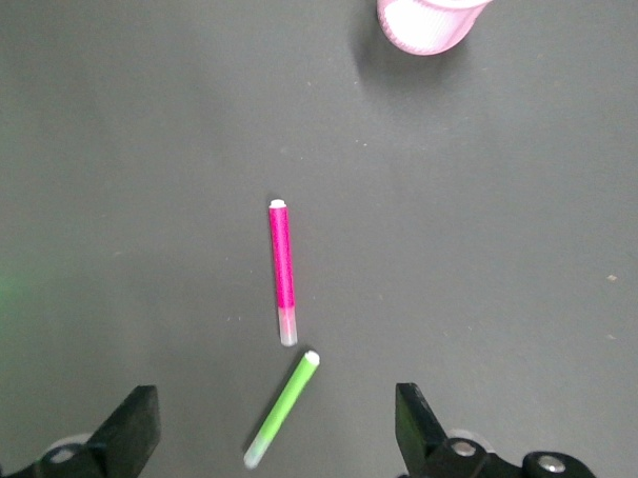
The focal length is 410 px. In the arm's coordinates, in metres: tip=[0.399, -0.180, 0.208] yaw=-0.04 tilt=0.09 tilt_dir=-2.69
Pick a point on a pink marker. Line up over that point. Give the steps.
Pink marker: pixel (278, 218)
Where the gripper would land: (312, 293)
Gap right in the image ≈ -0.028 m
Gap up in the image ≈ 0.071 m
Image right, in the arm's axes = (cos(yaw), sin(yaw)) = (cos(-0.04), sin(-0.04)) = (0.999, -0.040)
Image up, in the arm's axes = (-sin(yaw), cos(yaw)) = (0.040, 0.999)
Move = gap right * image right + gap up * image up = -0.028 * (0.999, -0.040) + 0.071 * (0.040, 0.999) = (-0.025, 0.072) m
New position = tip + move = (0.399, -0.180) + (-0.025, 0.072) = (0.374, -0.108) m
Distance to move = sqrt((-0.025)^2 + 0.072^2) = 0.076 m
Lined up before the move (within 0.02 m)? 0.076 >= 0.02, so no
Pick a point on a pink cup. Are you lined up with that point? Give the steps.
Pink cup: pixel (423, 26)
Where the gripper would land: (312, 293)
Gap right in the image ≈ 0.085 m
Gap up in the image ≈ 0.205 m
Image right, in the arm's axes = (cos(yaw), sin(yaw)) = (cos(-0.04), sin(-0.04)) = (0.999, -0.040)
Image up, in the arm's axes = (-sin(yaw), cos(yaw)) = (0.040, 0.999)
Move = gap right * image right + gap up * image up = 0.085 * (0.999, -0.040) + 0.205 * (0.040, 0.999) = (0.093, 0.201) m
New position = tip + move = (0.399, -0.180) + (0.093, 0.201) = (0.492, 0.021) m
Distance to move = sqrt(0.093^2 + 0.201^2) = 0.221 m
Lined up (within 0.02 m)? 0.221 >= 0.02, so no
